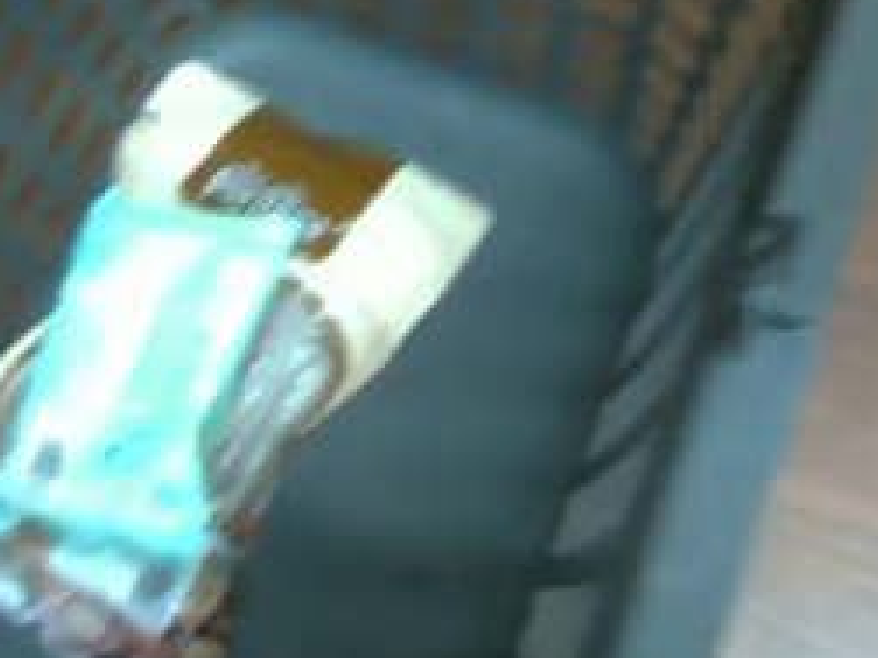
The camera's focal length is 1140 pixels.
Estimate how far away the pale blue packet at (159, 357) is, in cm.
40.8
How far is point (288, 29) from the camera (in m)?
0.502
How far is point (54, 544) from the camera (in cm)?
40.4
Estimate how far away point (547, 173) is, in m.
0.485
